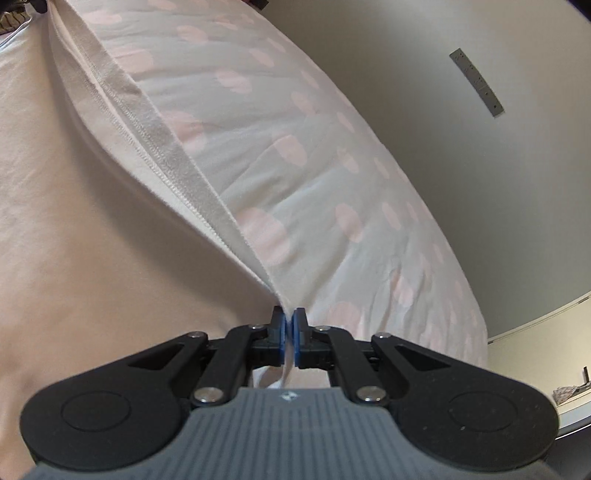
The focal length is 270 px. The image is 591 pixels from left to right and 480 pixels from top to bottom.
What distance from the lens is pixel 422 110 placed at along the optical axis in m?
1.31

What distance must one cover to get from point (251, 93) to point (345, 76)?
1.33 meters

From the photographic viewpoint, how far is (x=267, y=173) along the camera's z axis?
13.77 inches

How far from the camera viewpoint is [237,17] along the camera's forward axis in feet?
1.88

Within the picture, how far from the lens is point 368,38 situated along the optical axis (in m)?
1.23

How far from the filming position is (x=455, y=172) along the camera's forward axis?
1385mm

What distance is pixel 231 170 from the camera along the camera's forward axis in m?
0.31

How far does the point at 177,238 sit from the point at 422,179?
5.351 ft

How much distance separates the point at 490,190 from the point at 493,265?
524 mm

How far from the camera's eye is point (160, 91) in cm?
28.0

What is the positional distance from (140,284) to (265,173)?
22.3 centimetres

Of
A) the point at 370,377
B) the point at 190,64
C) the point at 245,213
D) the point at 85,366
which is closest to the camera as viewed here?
the point at 370,377

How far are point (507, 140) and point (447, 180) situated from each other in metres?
0.48

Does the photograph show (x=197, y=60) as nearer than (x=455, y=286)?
Yes

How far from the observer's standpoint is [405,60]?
3.969 ft

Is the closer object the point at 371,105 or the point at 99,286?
the point at 99,286

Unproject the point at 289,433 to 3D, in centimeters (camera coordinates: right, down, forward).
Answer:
(0.0, 3.7, 4.5)

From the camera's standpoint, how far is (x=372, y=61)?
1.30 m

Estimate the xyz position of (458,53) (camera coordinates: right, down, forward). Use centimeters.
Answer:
(94.7, -109.7, 103.7)

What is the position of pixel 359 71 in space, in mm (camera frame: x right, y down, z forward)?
(414, -1052, 1361)

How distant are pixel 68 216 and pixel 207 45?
418 millimetres

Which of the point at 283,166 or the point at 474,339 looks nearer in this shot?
the point at 283,166

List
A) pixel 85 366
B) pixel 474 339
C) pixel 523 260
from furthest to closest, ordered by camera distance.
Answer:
pixel 523 260 > pixel 474 339 > pixel 85 366
